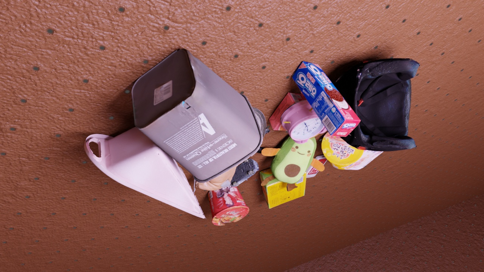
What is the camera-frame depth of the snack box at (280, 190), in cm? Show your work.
Edge pixels: (261, 188), (305, 188)
Physical size parallel to the image plane ≈ 16.6 cm
Apparent size = 305 - 261 = 44 px
Focal length ≈ 350 px
Depth = focal length × physical size / apparent size = 350 × 16.6 / 44 = 132.0 cm
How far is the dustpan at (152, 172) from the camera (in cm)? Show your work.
Edge pixels: (101, 134), (203, 218)
Physical size parallel to the image plane ≈ 31.2 cm
Apparent size = √((203 - 101)² + (218 - 134)²) = 132 px
Depth = focal length × physical size / apparent size = 350 × 31.2 / 132 = 82.7 cm
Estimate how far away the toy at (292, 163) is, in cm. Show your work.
Edge pixels: (270, 167), (324, 166)
Physical size parallel to the image plane ≈ 17.6 cm
Apparent size = √((324 - 270)² + (167 - 166)²) = 54 px
Depth = focal length × physical size / apparent size = 350 × 17.6 / 54 = 114.1 cm
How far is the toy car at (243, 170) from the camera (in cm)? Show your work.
Edge pixels: (230, 185), (258, 164)
Physical size parallel to the image plane ≈ 11.5 cm
Apparent size = √((258 - 230)² + (185 - 164)²) = 35 px
Depth = focal length × physical size / apparent size = 350 × 11.5 / 35 = 115.0 cm
